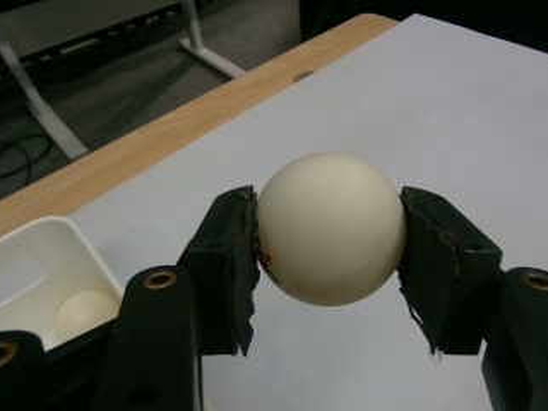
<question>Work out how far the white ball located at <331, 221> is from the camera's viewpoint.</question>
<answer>9.0 centimetres</answer>
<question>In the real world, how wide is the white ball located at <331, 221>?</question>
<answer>3.8 centimetres</answer>
